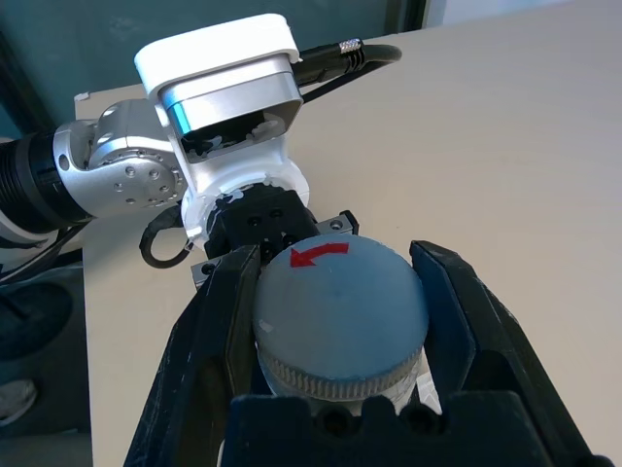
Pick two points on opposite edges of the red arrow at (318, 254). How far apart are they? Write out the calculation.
True size ≈ 1.8 cm
Endpoints: (290, 259), (348, 249)
Size in pixels = √((348 - 290)² + (259 - 249)²) = 59 px
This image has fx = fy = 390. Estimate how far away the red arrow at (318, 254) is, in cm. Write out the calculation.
Depth = focal length × true size / size in pixels = 390 × 1.8 / 59 = 11.9 cm
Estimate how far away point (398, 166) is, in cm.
48.7
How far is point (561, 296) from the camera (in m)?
0.35
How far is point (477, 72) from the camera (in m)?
0.68
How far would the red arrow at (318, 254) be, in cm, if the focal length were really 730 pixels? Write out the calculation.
Depth = focal length × true size / size in pixels = 730 × 1.8 / 59 = 22.3 cm
